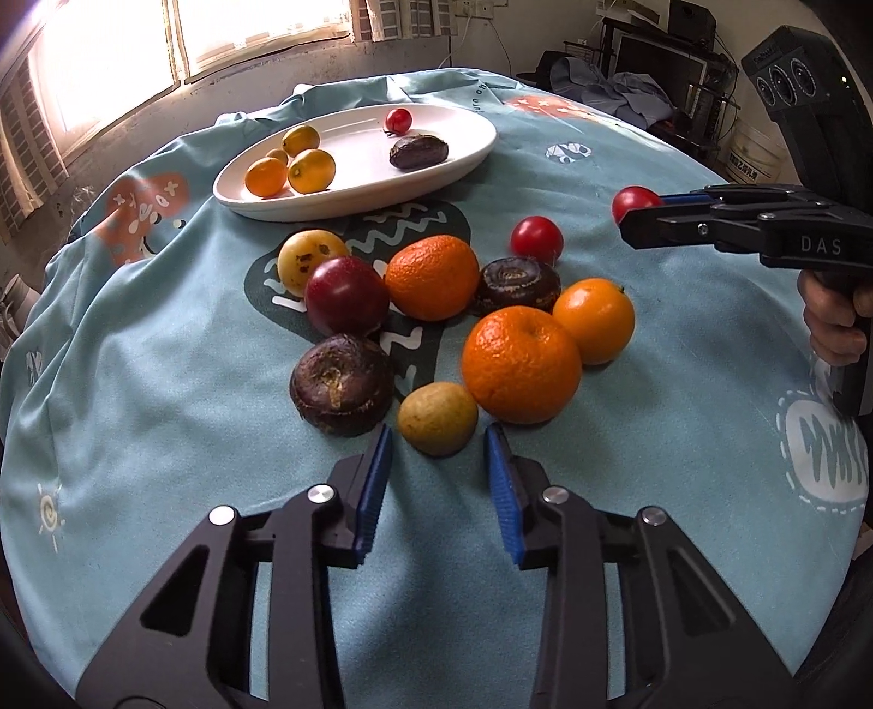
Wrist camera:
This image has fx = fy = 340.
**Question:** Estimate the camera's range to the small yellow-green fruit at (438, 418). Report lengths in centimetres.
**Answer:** The small yellow-green fruit at (438, 418) sits about 11 cm away.

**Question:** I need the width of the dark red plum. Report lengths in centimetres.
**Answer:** The dark red plum: about 4 cm.

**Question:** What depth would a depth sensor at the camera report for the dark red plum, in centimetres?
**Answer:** About 14 cm from the camera.

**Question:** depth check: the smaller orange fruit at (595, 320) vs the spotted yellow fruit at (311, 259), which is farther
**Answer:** I think the spotted yellow fruit.

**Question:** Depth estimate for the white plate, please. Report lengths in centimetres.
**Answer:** Maybe 20 cm.

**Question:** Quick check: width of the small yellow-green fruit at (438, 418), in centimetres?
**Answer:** About 3 cm, judging by the image.

